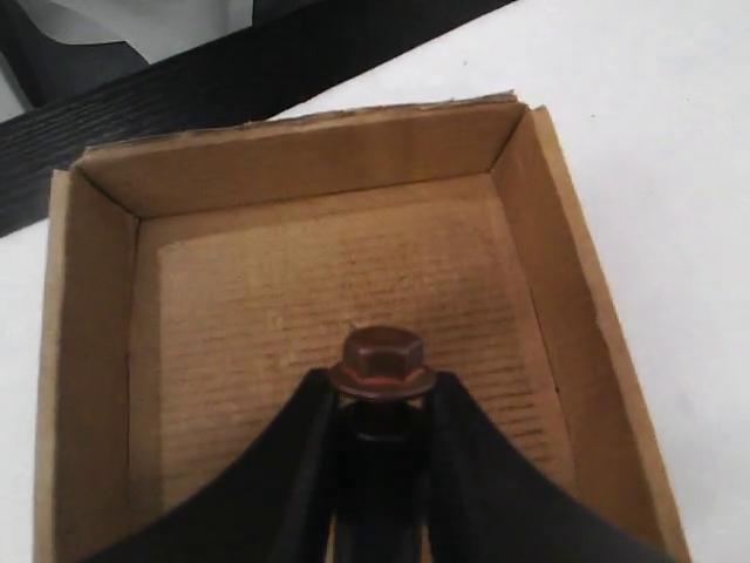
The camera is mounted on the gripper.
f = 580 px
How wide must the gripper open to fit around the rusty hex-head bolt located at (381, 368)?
1.6 centimeters

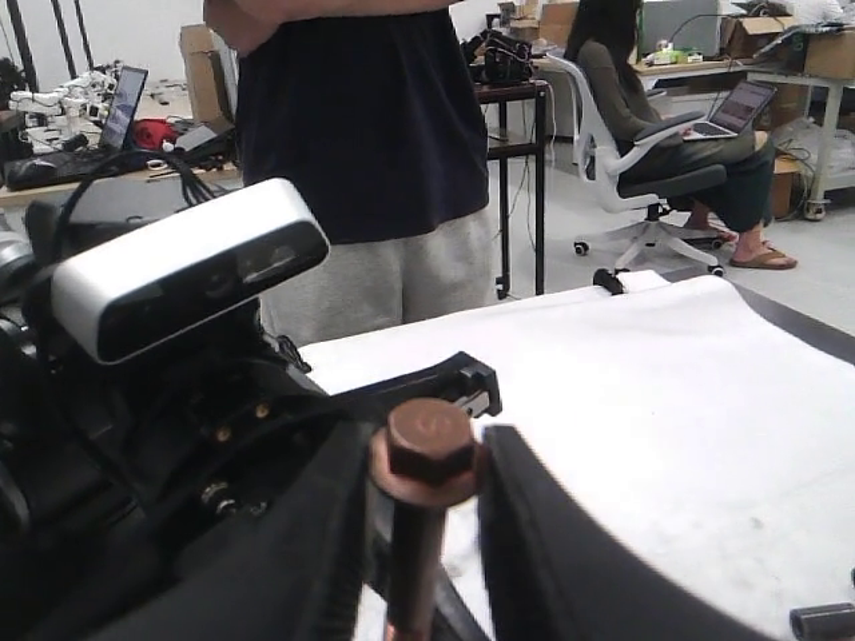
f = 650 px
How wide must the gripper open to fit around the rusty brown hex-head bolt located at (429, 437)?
1.4 centimeters

